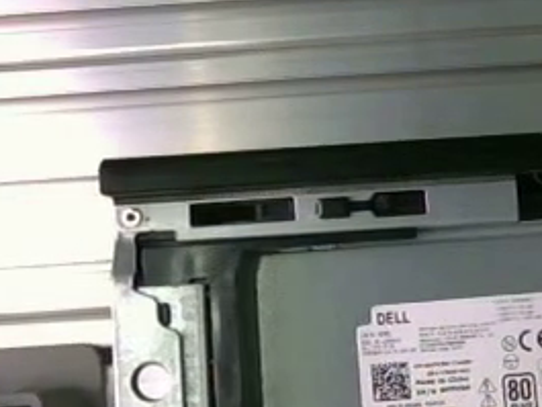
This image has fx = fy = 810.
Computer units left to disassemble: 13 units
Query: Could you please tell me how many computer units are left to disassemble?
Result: 13 units
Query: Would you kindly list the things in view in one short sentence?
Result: There is an open metal computer chassis with a black front edge, a grey metal unit with a white printed label, and a ridged silvery surface behind it.
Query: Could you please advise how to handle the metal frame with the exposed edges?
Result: Gently, avoiding any sharp edges.
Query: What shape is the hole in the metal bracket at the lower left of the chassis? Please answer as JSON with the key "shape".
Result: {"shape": "round"}
Query: Let me know the depth of pixel [336, 354].
Result: I'd say 213 mm.
Query: Is the gap between the camera and pixel [350, 225] smaller than 84 mm?
Result: no
